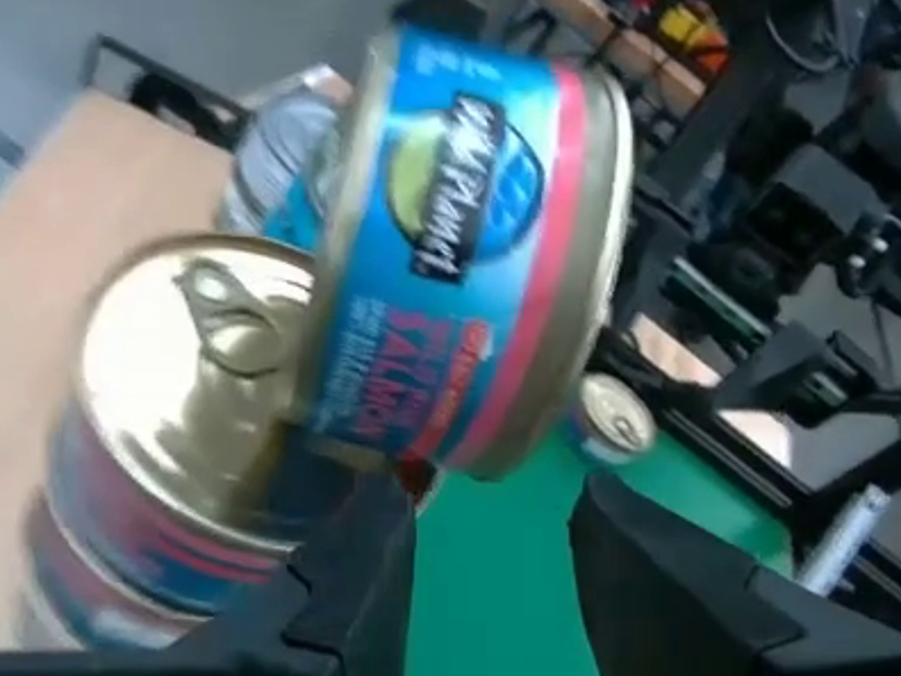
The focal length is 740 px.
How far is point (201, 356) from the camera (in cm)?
15.6
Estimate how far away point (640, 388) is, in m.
0.783
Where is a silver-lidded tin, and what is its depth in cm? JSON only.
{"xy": [194, 485], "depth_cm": 14.4}
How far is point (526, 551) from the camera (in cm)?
59.6
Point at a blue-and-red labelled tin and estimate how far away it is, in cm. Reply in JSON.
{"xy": [112, 620], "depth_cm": 17.5}
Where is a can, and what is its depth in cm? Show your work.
Position in the image: (476, 178)
Opposite edges: (414, 454), (502, 54)
Size in pixels = √((502 − 414)² + (454 − 54)²) = 410 px
Actual size ≈ 7.1 cm
Depth = focal length × actual size / size in pixels = 740 × 7.1 / 410 = 12.8 cm
